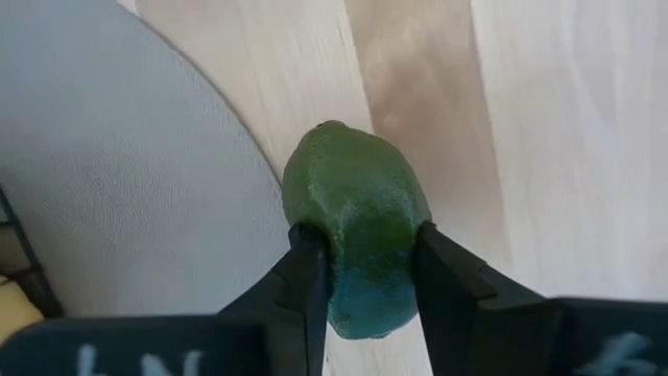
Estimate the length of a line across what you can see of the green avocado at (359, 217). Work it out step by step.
Real span ≈ 6.6 cm
Opposite edges: (321, 124), (403, 324)
Span in the image = √((403 - 321)² + (324 - 124)²) = 216 px
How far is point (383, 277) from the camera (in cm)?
9.1
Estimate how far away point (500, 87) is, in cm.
13.4
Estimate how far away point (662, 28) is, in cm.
12.1
